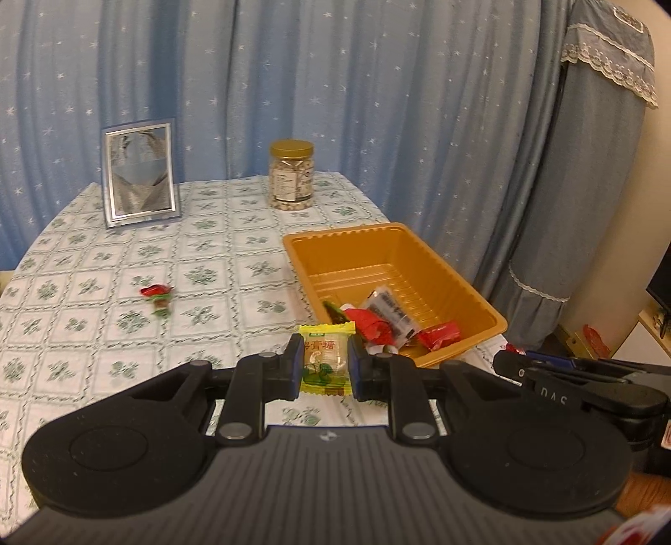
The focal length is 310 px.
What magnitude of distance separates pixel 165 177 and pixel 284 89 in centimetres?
45.1

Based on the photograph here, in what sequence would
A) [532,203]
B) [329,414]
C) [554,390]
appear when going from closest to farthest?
1. [554,390]
2. [329,414]
3. [532,203]

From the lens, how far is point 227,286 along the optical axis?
1.483 ft

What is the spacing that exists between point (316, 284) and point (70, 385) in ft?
1.257

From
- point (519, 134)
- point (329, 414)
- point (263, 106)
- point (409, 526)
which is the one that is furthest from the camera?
point (519, 134)

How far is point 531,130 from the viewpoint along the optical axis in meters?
1.009

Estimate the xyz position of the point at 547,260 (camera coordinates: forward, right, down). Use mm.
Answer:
(1069, 918, -16)

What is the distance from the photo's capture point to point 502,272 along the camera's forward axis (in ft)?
4.435

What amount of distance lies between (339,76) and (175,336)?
2.503 ft

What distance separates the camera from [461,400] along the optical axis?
7.1cm

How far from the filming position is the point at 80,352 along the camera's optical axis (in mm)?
307

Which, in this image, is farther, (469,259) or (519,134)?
(469,259)

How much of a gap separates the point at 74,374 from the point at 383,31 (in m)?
1.105

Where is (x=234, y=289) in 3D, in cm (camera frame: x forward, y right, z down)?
(45.1, -13.7, 3.6)

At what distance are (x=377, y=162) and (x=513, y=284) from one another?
32.46 inches

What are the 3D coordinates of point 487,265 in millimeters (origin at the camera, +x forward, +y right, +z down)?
(1411, 792, 3)

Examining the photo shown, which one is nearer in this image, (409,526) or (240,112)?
(409,526)

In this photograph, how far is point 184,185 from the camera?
774 mm

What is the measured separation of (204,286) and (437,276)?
1.132ft

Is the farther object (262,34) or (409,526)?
(262,34)

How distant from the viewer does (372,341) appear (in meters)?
0.334

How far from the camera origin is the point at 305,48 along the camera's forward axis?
0.712 meters

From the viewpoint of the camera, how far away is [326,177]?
2.795ft
